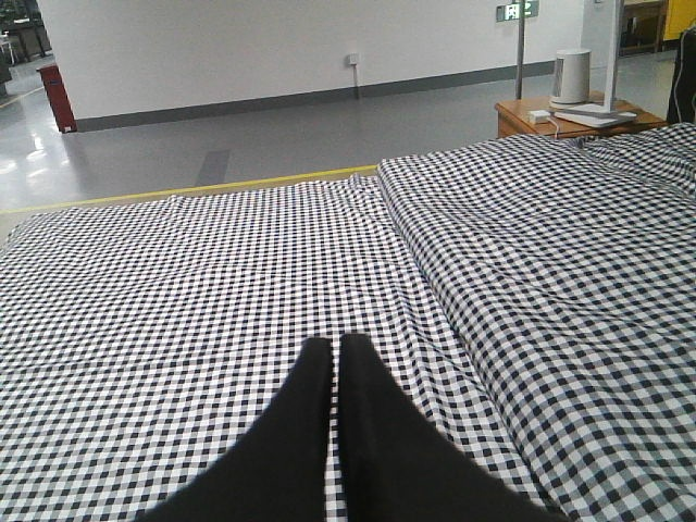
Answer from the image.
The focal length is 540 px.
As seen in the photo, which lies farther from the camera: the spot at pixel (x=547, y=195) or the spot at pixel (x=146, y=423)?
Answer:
the spot at pixel (x=547, y=195)
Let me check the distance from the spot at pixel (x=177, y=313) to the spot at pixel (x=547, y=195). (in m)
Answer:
around 0.746 m
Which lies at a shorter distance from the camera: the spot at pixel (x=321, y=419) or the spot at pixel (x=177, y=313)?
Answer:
the spot at pixel (x=321, y=419)
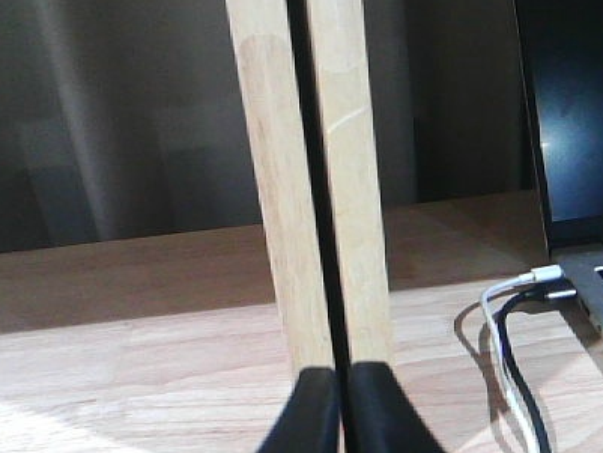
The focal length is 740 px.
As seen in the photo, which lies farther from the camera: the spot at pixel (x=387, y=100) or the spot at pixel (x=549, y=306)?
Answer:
the spot at pixel (x=387, y=100)
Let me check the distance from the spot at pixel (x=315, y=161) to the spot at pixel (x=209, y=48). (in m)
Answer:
around 0.438 m
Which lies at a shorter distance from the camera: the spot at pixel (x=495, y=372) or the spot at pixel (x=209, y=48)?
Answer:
the spot at pixel (x=495, y=372)
